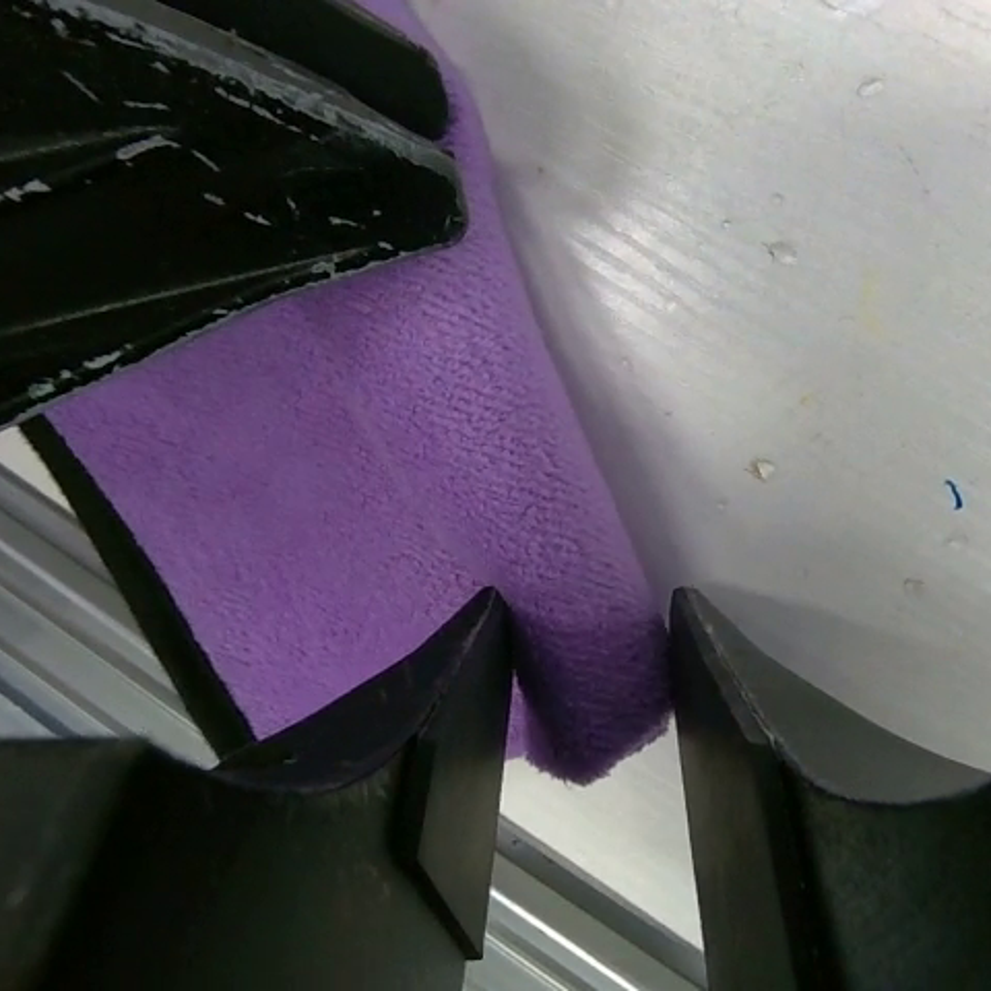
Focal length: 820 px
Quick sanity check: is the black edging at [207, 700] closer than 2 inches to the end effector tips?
No.
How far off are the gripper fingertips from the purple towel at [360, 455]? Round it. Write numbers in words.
Two inches.
